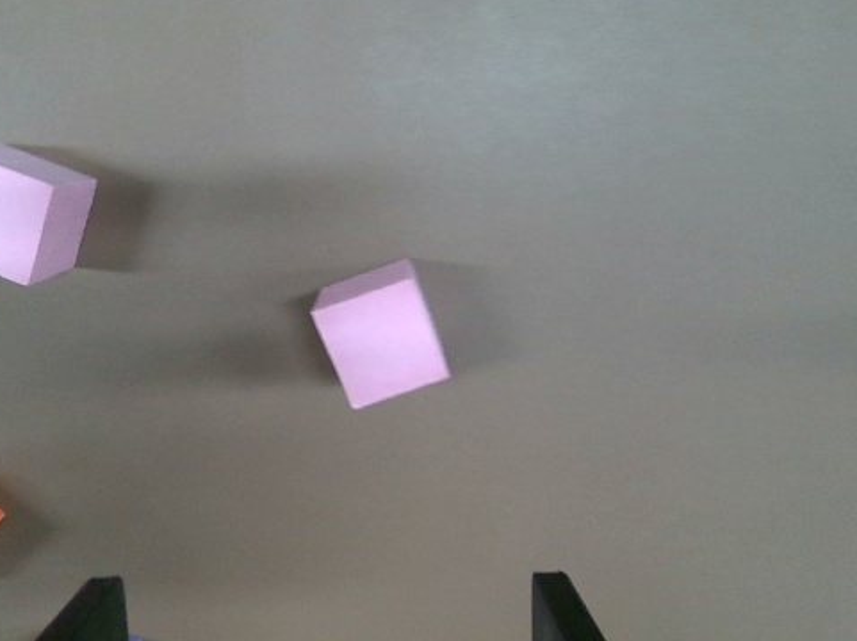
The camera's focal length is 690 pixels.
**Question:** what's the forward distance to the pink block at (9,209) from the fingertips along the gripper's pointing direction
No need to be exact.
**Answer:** 22 cm

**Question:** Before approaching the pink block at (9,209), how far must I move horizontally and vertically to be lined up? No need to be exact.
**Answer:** 19 cm to the left / 10 cm up

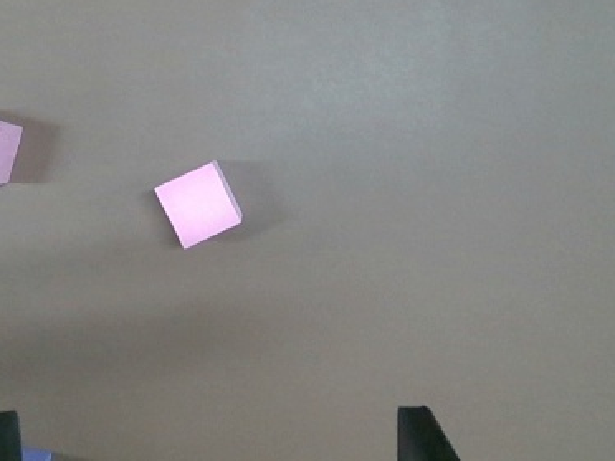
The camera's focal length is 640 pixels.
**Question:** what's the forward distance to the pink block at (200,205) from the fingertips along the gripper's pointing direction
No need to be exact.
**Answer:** 43 cm

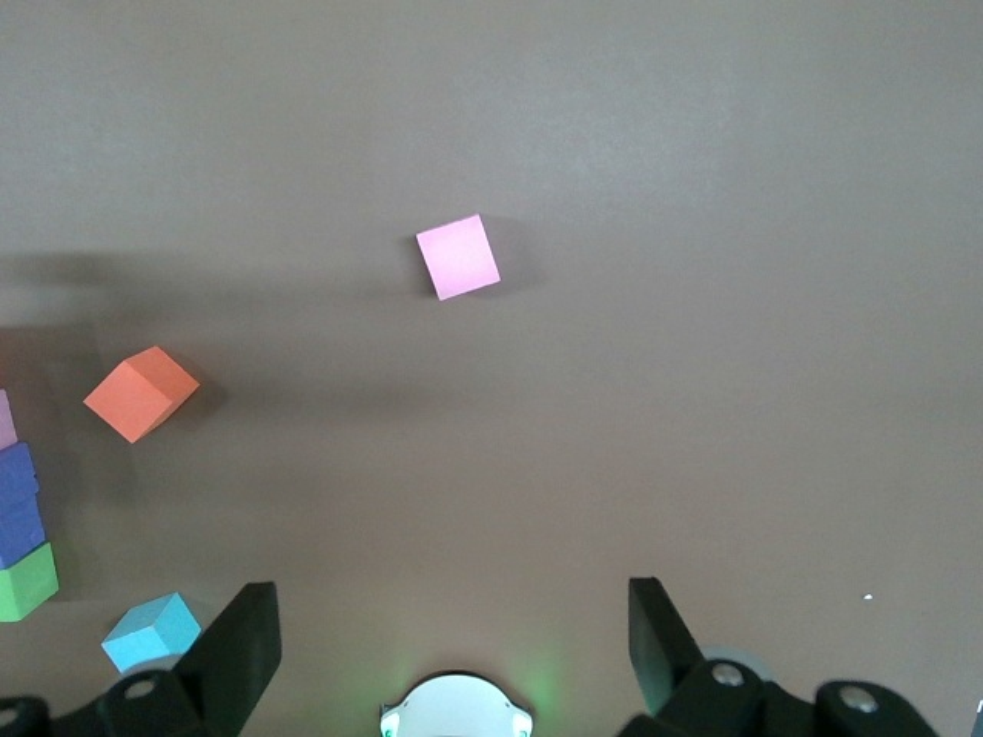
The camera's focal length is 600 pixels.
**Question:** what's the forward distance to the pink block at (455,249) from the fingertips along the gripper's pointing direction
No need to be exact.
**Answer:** 39 cm

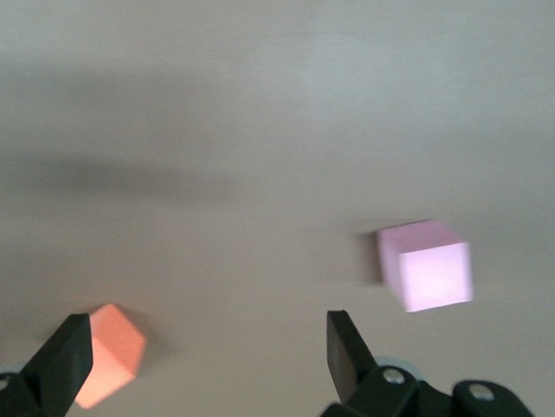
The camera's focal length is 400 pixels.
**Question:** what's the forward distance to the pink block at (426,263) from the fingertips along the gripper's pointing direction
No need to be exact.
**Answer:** 20 cm

